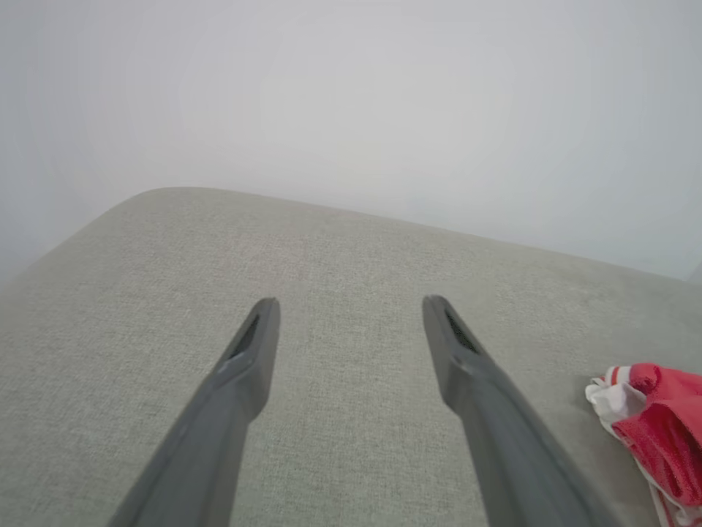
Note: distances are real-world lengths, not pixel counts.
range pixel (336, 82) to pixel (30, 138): 22.5 inches
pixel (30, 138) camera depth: 24.8 inches
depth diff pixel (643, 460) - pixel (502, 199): -17.3 inches
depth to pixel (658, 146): 23.4 inches
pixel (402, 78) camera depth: 21.9 inches
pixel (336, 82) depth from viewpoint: 22.2 inches
